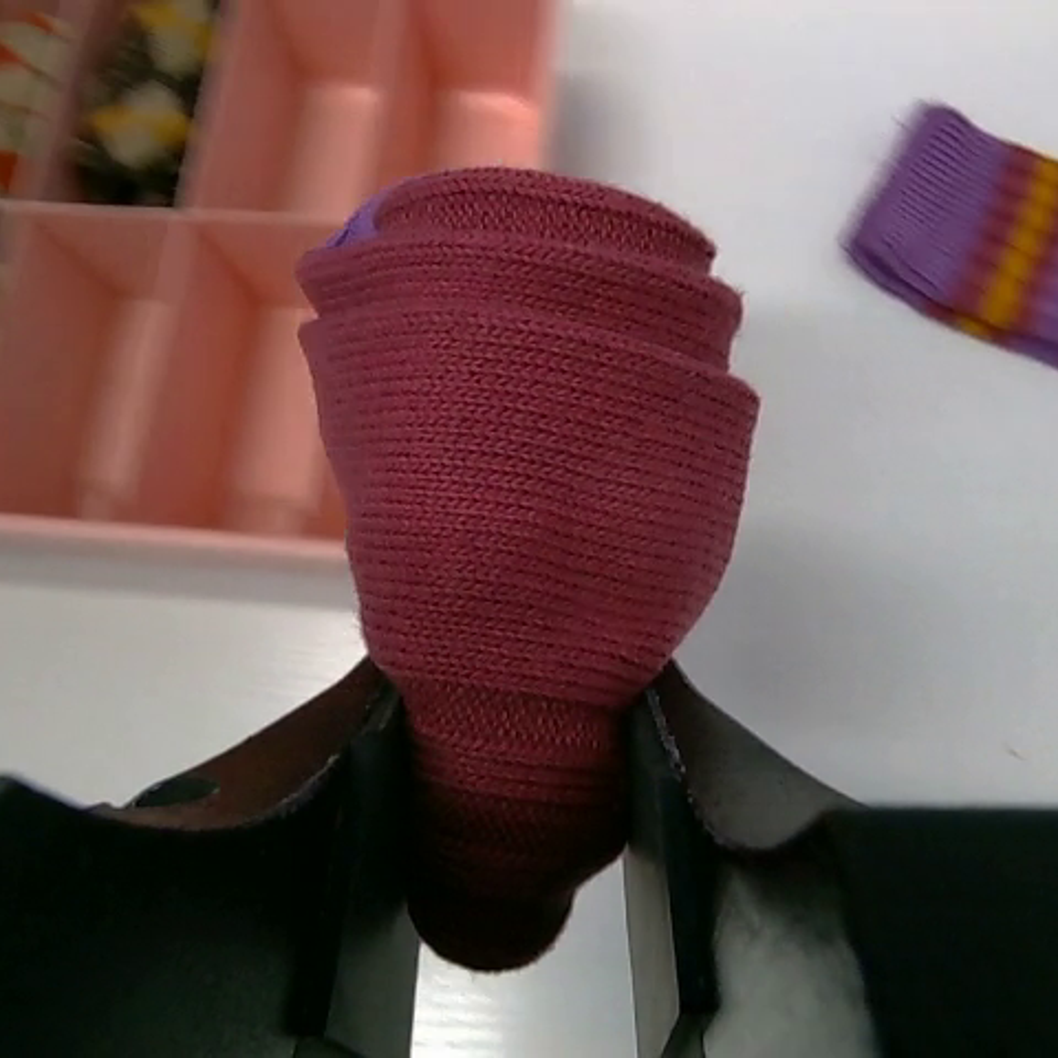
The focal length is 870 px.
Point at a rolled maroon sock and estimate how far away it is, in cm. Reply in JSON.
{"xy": [530, 419], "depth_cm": 10.0}
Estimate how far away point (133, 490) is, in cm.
28.0
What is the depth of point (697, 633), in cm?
32.1
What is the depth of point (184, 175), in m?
0.316
